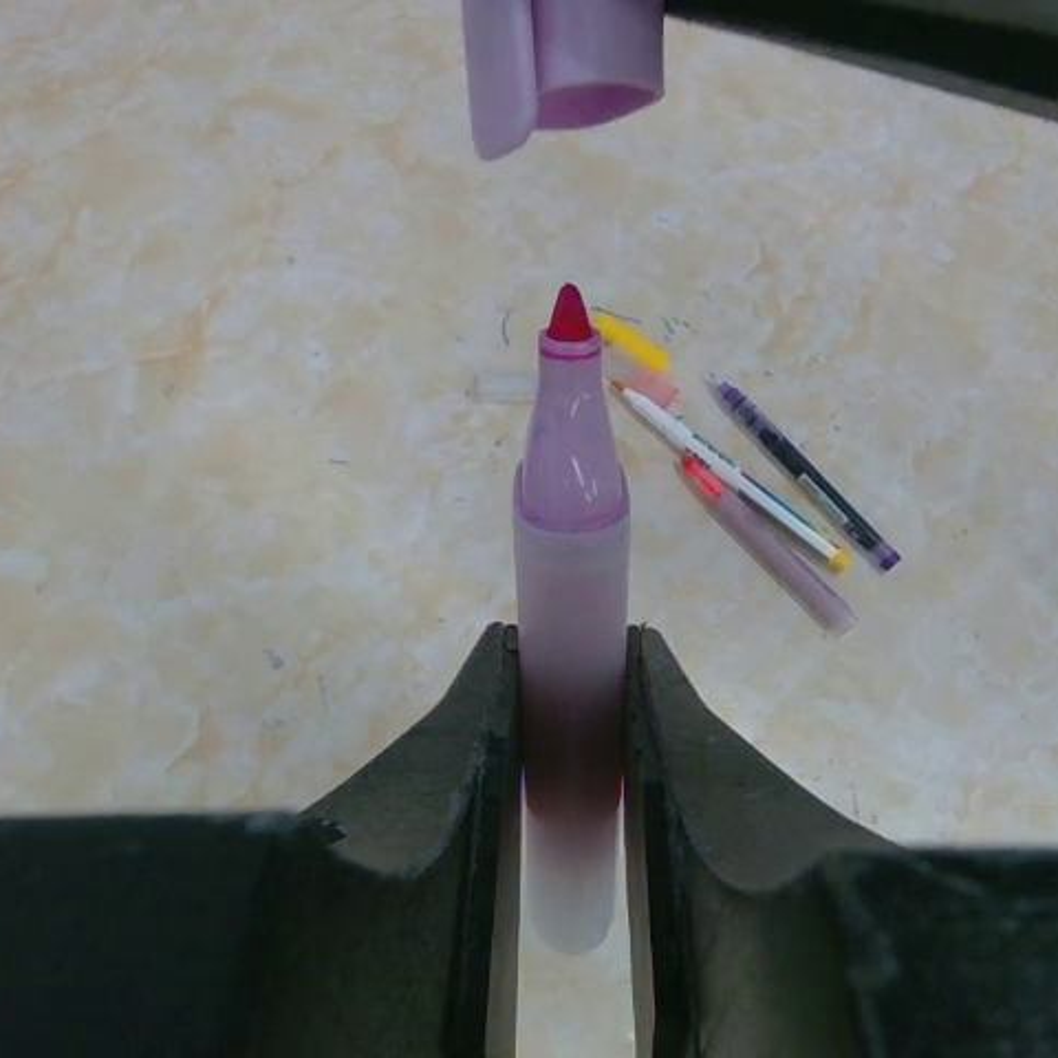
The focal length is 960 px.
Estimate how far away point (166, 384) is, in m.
0.42
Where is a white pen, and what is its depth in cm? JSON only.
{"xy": [675, 430], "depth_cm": 43.6}
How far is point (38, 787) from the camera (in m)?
0.35
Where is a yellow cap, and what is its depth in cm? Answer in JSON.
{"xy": [655, 362], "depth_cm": 44.8}
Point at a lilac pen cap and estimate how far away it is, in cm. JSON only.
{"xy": [565, 56], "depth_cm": 9.3}
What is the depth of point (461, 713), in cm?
10.6
